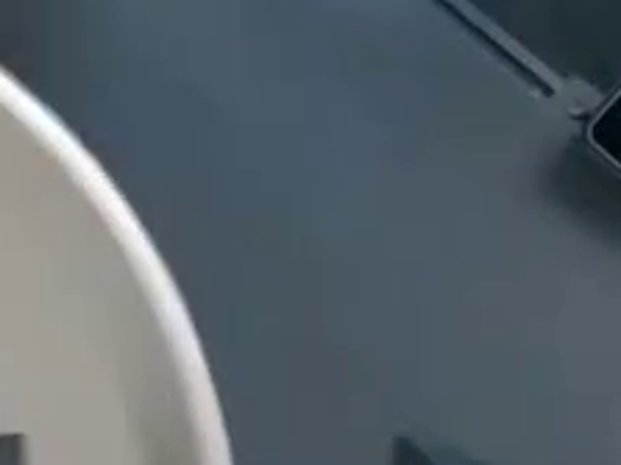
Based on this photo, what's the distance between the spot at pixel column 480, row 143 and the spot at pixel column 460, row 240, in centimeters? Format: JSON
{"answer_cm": 4.1}
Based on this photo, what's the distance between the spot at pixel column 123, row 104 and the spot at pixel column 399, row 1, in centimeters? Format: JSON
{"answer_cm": 11.6}
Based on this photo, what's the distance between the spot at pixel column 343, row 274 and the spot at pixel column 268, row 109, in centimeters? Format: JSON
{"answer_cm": 6.8}
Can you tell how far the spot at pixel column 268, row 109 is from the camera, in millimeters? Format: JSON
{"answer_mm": 332}
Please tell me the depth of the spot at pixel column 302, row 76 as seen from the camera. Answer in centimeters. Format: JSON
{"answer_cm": 34.2}
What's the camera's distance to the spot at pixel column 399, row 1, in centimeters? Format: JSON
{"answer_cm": 36.6}
